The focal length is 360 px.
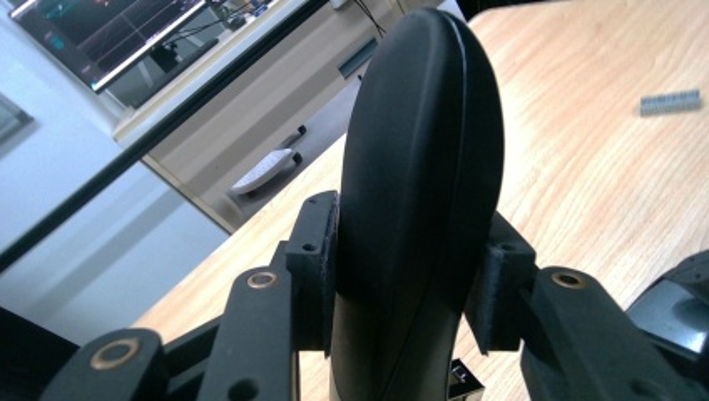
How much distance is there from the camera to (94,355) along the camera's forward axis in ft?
0.18

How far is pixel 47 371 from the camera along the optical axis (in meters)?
1.11

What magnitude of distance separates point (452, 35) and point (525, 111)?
1.191 ft

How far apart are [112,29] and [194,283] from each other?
153.1 cm

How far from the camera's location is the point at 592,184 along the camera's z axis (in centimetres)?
28.3

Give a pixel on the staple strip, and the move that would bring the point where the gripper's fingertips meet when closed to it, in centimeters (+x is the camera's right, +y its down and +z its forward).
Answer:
(669, 102), offset (23.8, -8.4, 17.0)

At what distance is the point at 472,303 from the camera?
86 mm

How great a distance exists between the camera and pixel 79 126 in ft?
3.84

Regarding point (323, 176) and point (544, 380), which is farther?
point (323, 176)

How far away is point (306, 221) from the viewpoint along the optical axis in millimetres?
89

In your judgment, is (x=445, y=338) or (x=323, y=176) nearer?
(x=445, y=338)

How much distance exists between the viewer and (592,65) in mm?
375

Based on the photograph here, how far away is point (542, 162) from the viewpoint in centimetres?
32.5

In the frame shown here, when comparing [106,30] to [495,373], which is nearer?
[495,373]

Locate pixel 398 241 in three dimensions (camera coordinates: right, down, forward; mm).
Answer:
(9, 8, 74)

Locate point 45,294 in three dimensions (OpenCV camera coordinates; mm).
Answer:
(-1075, 331, 1251)

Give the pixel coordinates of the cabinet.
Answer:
[276,107]

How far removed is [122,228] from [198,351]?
147.6cm

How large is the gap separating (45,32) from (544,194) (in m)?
1.90
